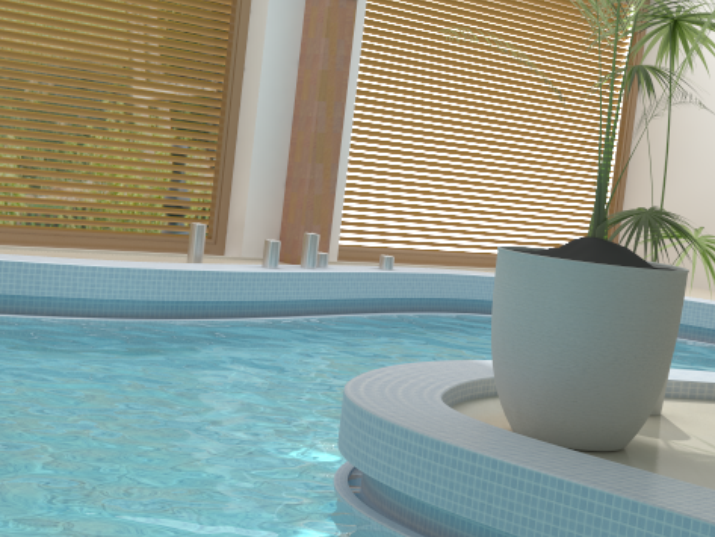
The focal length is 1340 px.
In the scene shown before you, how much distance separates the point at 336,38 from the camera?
35.5 ft

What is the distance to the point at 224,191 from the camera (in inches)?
430

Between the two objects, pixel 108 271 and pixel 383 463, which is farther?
pixel 108 271

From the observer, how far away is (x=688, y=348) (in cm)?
1046

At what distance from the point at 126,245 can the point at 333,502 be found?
617 centimetres

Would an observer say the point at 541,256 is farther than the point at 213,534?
Yes

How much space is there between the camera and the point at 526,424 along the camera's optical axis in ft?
14.9

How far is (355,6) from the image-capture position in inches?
429

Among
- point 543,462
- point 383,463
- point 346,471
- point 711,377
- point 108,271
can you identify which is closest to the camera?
point 543,462

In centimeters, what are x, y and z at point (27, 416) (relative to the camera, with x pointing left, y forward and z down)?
(130, 528, 58)

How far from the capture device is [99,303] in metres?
8.34

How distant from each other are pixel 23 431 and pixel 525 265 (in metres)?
1.99

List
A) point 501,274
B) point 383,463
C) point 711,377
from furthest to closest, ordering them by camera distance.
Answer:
point 711,377 → point 501,274 → point 383,463

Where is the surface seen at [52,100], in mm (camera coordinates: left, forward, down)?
(2287, 10058, -1256)

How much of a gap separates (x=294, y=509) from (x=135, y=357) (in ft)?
9.27

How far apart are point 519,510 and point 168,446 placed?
5.53 ft

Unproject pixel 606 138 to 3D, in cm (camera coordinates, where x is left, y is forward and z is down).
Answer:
(-85, 460, -45)

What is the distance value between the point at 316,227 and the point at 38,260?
130 inches

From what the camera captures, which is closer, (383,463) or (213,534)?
(213,534)

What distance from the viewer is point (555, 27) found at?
13.8 m

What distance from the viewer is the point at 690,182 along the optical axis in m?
14.0

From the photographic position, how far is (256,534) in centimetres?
401

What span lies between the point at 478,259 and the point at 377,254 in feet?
4.52
